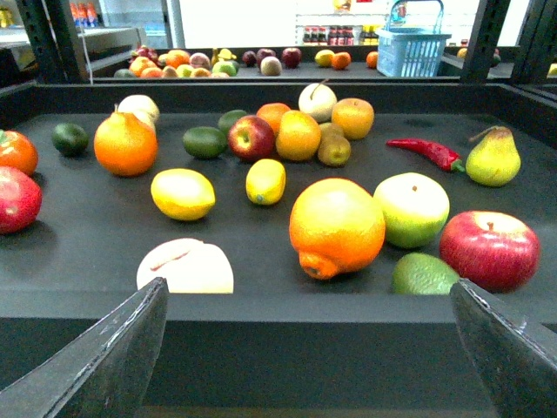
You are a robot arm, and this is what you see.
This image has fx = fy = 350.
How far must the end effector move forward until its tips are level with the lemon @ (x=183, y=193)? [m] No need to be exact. Something like 0.30 m.
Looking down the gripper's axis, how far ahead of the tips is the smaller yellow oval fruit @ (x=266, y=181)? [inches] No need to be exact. Looks like 14 in.
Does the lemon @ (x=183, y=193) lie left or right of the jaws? Left for the lemon @ (x=183, y=193).
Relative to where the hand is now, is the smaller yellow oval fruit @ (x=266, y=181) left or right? For the smaller yellow oval fruit @ (x=266, y=181), it's left.
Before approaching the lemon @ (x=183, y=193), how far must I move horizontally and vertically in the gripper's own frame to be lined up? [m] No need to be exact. Aligning the claw with the lemon @ (x=183, y=193) in the gripper's frame takes 0.13 m to the left and 0.12 m down.
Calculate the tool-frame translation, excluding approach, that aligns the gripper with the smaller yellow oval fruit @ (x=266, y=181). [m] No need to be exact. The in-plane displacement from the gripper axis to the smaller yellow oval fruit @ (x=266, y=181) amounts to 0.03 m to the left and 0.13 m down.
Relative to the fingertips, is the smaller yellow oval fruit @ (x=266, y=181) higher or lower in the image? In the image, the smaller yellow oval fruit @ (x=266, y=181) appears higher than the fingertips.
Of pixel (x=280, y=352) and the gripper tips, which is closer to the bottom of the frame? Pixel (x=280, y=352) is closer to the bottom edge than the gripper tips.
